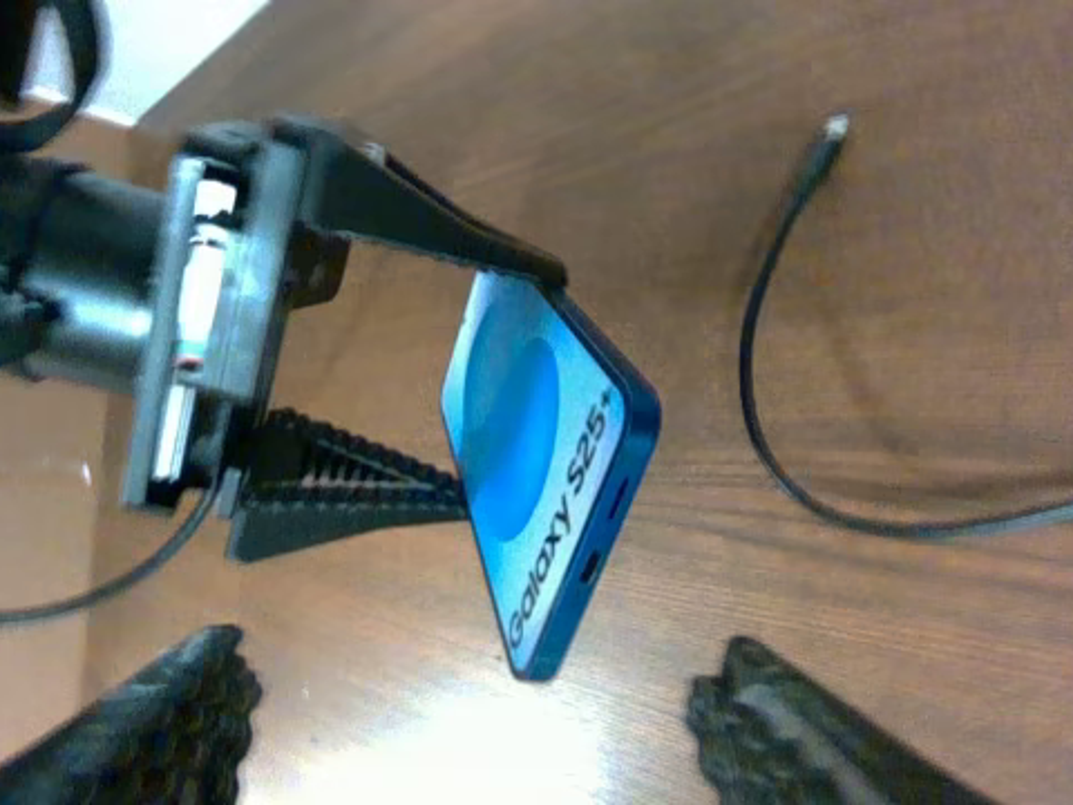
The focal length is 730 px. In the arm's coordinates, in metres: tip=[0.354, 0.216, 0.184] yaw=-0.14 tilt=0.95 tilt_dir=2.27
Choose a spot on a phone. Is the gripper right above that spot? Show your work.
Phone: at (546, 399)
Spot straight below the gripper: (927, 574)
Offset right in the image ≈ -0.040 m
Offset up in the image ≈ 0.045 m
Image right, in the arm's axes = (cos(yaw), sin(yaw)) = (cos(-0.14), sin(-0.14)) = (0.990, -0.140)
Image up, in the arm's axes = (-sin(yaw), cos(yaw)) = (0.140, 0.990)
Move = offset right × image right + offset up × image up = -0.040 × (0.990, -0.140) + 0.045 × (0.140, 0.990) = (-0.033, 0.050) m
Target = tip + move = (0.354, 0.216) + (-0.033, 0.050) = (0.321, 0.266) m
Length of the move = √((-0.033)² + 0.050²) = 0.060 m
Lined up (within 0.02 m)? 0.060 ≥ 0.02, so no
